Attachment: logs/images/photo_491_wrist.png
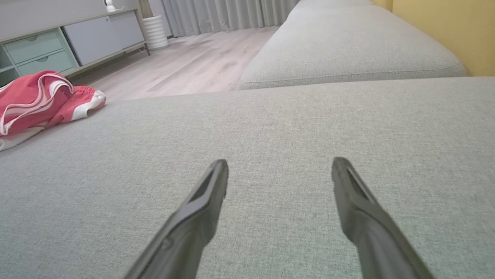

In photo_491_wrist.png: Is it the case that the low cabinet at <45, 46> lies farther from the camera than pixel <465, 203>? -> Yes
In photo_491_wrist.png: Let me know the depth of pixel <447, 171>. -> 0.197 m
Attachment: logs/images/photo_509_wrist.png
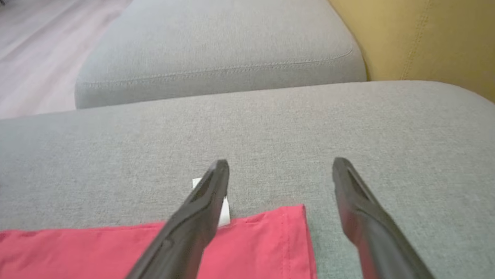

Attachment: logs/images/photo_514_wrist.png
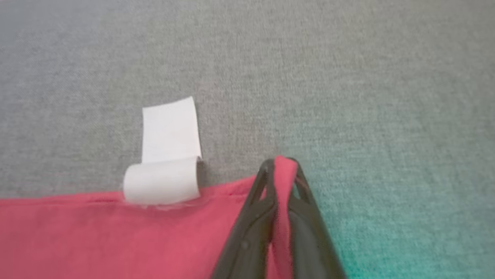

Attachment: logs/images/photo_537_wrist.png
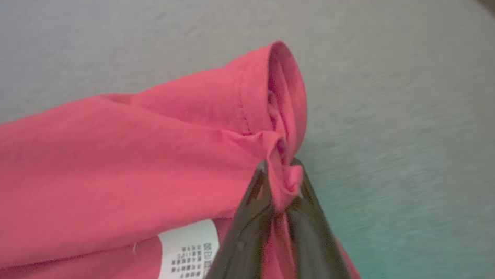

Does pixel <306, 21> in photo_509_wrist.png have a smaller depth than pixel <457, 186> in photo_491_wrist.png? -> No
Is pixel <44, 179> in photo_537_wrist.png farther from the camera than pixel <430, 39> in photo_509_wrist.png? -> No
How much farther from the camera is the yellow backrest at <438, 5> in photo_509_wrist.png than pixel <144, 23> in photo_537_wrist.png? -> 0.112 m
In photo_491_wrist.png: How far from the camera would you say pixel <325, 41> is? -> 0.703 m
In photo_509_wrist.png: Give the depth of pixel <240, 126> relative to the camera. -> 0.271 m
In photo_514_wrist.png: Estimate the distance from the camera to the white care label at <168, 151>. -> 0.119 m
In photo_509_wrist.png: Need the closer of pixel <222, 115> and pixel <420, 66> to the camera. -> Pixel <222, 115>
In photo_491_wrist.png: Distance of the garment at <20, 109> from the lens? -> 0.447 m
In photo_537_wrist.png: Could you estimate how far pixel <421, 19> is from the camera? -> 0.198 m
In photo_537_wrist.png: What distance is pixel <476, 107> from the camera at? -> 0.149 m
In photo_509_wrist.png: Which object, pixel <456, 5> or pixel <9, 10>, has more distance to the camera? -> Pixel <9, 10>
